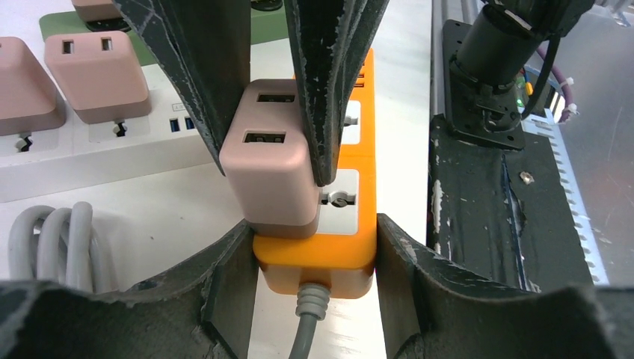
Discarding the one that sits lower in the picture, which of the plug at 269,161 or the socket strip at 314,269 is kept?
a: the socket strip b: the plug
b: the plug
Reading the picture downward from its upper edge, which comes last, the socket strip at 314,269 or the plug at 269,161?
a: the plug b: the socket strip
b: the socket strip
